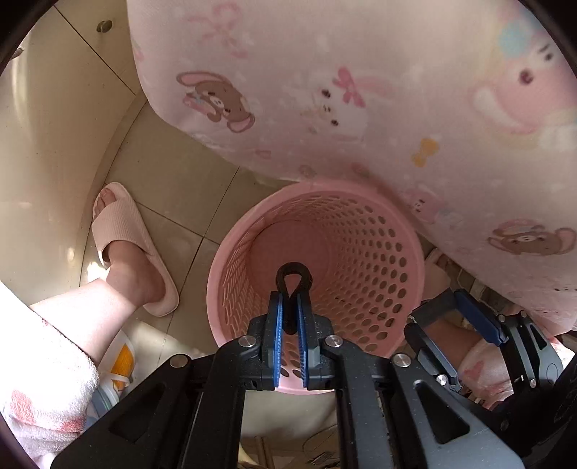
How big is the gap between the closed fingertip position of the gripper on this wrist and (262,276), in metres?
0.284

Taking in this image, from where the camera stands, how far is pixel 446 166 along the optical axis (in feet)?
0.326

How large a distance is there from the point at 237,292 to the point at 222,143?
0.190 meters

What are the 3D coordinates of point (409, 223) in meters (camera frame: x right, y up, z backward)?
(0.131, 0.018, -0.211)

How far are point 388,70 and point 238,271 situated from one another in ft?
0.971

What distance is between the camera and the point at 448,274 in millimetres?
466

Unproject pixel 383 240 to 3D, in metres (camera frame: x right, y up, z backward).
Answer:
(0.124, 0.001, -0.265)

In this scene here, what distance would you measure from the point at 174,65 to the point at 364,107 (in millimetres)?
121

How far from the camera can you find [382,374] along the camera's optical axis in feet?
0.208

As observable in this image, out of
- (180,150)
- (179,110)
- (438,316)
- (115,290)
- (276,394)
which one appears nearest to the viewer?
(438,316)

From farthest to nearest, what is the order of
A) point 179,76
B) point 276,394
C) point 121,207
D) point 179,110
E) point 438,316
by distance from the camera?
point 276,394
point 121,207
point 179,110
point 438,316
point 179,76

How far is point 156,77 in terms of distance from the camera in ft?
0.341

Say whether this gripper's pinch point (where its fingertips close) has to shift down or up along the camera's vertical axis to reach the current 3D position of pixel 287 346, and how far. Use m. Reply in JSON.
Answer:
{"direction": "down", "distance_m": 0.118}

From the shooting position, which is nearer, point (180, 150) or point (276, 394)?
point (180, 150)

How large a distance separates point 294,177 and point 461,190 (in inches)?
8.67

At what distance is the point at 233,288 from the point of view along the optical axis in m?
0.267

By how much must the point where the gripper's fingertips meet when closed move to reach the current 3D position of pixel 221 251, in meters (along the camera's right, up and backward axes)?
(-0.055, 0.026, -0.053)

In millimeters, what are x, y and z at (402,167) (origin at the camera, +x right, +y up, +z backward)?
(83, 53, -138)

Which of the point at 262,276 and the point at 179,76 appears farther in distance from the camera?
the point at 262,276

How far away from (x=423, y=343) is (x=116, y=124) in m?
0.504

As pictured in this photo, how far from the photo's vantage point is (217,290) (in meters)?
0.187

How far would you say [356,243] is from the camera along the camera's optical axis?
0.336m

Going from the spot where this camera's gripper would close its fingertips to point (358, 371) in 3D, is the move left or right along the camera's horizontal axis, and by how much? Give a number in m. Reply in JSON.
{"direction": "right", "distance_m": 0.023}

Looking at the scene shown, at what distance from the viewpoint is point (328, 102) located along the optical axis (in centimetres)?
11.6

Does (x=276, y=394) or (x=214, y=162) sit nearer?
(x=214, y=162)

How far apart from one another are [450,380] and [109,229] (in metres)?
0.451

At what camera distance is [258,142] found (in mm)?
219
